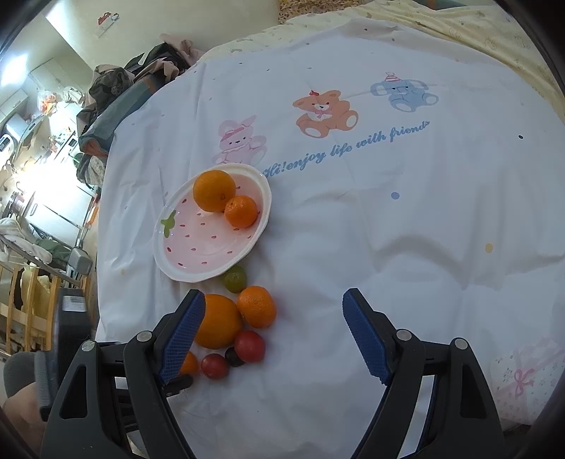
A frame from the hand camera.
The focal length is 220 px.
Query: Would you say pixel 262,195 sits under 670 mm away from the camera? Answer yes or no.
Result: Yes
Query: Would you say pixel 427,274 sits under 300 mm away from the camera? Answer yes or no.
Result: Yes
Query: Would you say pixel 326,374 sits under 100 mm away from the camera? Answer yes or no.
Result: No
